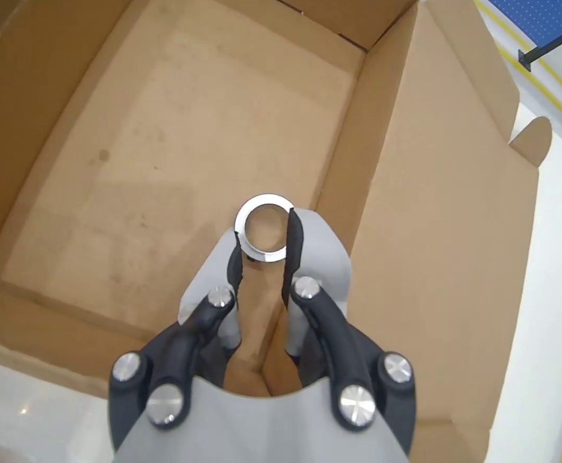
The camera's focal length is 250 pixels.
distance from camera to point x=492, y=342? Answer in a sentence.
Point x=492, y=342 lies at roughly 25.9 centimetres from the camera.

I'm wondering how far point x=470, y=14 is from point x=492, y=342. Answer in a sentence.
The straight-line distance between point x=492, y=342 and point x=470, y=14 is 31.3 centimetres.

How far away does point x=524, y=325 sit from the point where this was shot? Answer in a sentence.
The camera is separated from point x=524, y=325 by 28.3 centimetres.

